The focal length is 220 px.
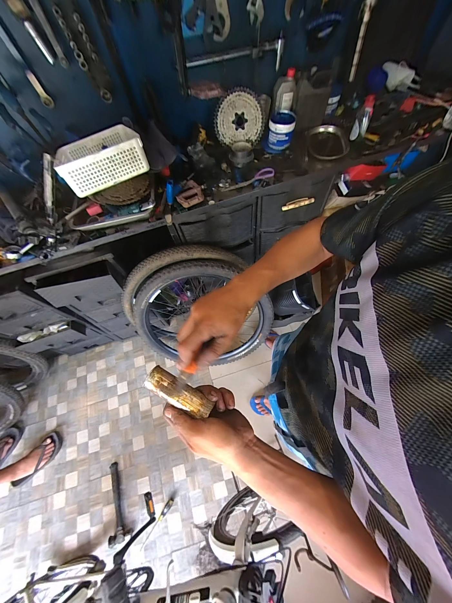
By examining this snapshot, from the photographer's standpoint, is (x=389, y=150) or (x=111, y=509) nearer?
(x=389, y=150)

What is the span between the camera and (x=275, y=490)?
0.280 m

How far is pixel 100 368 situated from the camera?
57.78 inches

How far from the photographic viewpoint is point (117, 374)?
1436 millimetres

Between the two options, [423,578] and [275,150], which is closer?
[423,578]

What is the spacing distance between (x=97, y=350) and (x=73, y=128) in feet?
4.128

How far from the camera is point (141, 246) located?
1327 millimetres

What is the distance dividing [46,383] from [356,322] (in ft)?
6.000

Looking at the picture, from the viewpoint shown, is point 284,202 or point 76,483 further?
point 76,483

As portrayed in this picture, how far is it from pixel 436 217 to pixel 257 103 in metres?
0.979

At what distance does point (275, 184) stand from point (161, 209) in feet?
1.424

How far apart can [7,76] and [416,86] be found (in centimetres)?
146.9

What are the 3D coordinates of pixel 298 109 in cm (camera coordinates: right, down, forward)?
(30.0, -79.3, 90.3)

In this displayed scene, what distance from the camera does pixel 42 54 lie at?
0.640 meters

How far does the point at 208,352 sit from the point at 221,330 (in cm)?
4.0

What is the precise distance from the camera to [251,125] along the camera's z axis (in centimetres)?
88.7

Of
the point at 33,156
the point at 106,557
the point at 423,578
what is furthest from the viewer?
the point at 106,557

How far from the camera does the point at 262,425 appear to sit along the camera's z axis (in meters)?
1.328

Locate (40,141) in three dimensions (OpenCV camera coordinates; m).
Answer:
(-0.651, -0.563, 0.769)

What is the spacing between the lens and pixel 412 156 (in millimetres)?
1074

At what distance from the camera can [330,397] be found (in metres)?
0.283

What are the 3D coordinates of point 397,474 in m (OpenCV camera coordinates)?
(0.138, 0.140, 0.177)

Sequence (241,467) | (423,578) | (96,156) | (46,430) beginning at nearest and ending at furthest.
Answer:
(423,578) → (241,467) → (96,156) → (46,430)
